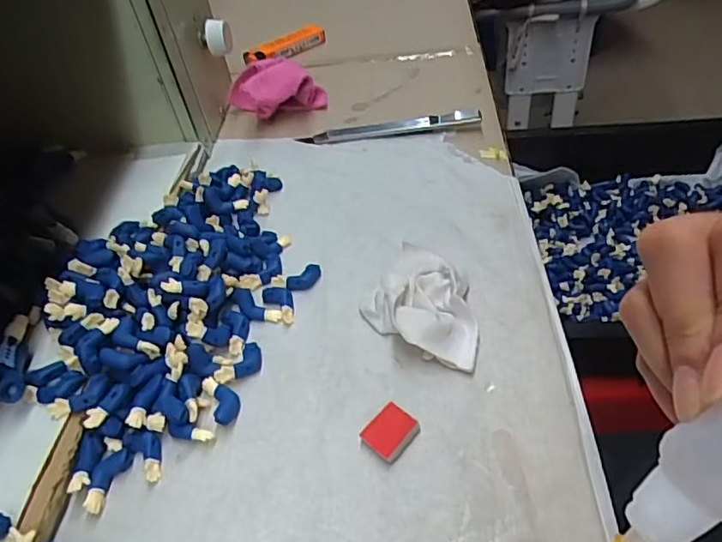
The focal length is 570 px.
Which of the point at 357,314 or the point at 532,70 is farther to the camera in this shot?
the point at 532,70

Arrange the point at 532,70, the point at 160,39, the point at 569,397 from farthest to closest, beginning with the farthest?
the point at 532,70
the point at 160,39
the point at 569,397

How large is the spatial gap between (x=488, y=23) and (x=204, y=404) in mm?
1081

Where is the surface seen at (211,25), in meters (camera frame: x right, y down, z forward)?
(-0.110, -0.180, 0.419)

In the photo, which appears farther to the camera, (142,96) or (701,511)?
(142,96)

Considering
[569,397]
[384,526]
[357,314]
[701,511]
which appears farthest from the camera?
[357,314]

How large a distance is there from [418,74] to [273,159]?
159 millimetres

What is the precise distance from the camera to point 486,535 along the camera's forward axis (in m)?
0.22

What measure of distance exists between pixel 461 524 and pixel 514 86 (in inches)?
46.12

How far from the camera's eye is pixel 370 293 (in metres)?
0.31

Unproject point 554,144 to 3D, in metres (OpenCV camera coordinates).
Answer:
(0.221, -0.145, 0.656)

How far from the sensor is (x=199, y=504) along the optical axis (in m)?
0.24

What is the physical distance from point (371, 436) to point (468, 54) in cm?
37.5

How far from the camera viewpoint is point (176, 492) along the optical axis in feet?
0.82

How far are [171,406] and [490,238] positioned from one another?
0.648 feet

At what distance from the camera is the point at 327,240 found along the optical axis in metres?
0.35

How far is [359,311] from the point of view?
12.10 inches

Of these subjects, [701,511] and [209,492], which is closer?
[701,511]

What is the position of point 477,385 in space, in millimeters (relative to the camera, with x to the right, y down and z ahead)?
(55, 54, 270)

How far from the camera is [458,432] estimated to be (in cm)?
25.5

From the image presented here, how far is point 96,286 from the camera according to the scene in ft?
0.98

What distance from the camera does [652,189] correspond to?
2.223 feet

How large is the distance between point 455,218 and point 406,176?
52 mm
